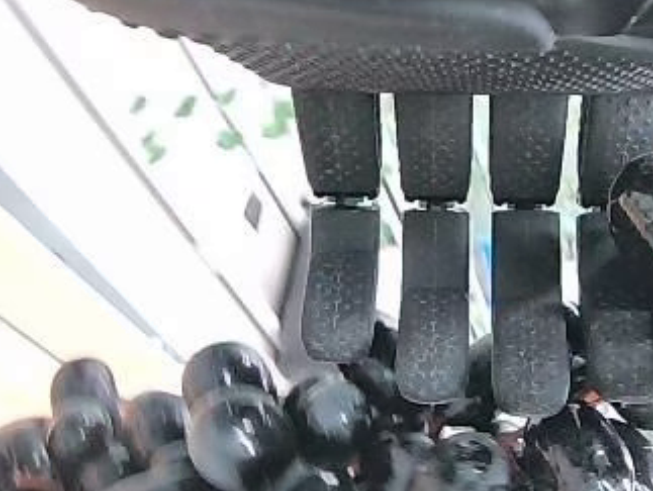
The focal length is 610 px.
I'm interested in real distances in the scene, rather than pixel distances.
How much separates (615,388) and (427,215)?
2.21 inches

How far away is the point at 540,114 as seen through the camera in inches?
4.42

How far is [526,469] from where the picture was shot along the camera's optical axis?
110mm

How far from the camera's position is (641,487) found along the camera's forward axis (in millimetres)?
101

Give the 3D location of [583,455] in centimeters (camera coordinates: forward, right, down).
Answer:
(10.1, 4.5, 3.8)

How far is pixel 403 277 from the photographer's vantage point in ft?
0.428

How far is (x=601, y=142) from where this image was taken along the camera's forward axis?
110 mm

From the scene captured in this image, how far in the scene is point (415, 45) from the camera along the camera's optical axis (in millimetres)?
61

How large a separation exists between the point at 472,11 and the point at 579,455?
0.081 meters

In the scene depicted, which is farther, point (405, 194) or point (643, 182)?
point (405, 194)

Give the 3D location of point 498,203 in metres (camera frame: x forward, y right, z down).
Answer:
(0.128, 0.037, -0.010)

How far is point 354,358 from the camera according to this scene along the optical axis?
0.424 ft

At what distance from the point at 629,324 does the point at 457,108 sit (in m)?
0.053

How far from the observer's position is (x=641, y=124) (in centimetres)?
10.3

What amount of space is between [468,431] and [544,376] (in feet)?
0.069

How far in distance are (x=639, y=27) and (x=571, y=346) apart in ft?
0.224

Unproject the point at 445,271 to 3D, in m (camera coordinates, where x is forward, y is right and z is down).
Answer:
(0.129, 0.026, 0.005)

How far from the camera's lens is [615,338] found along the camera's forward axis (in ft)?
0.340

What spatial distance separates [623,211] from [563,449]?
0.045m
